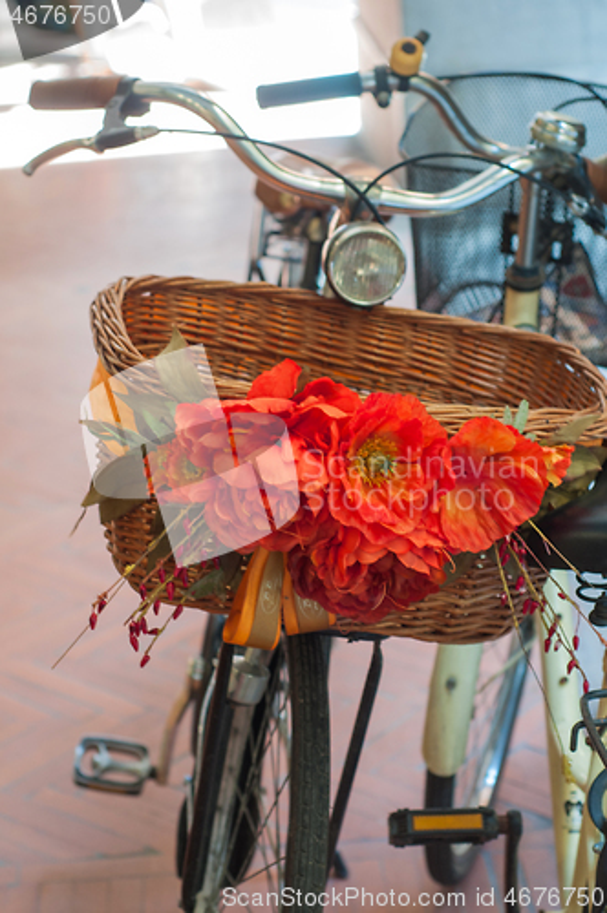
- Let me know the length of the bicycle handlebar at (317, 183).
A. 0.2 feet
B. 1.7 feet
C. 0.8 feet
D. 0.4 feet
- B.
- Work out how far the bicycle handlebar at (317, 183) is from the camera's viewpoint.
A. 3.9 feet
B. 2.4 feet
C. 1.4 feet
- A.
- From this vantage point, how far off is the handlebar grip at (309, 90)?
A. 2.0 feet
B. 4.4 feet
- B.
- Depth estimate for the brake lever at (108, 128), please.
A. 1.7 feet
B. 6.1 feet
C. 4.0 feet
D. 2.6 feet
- C.
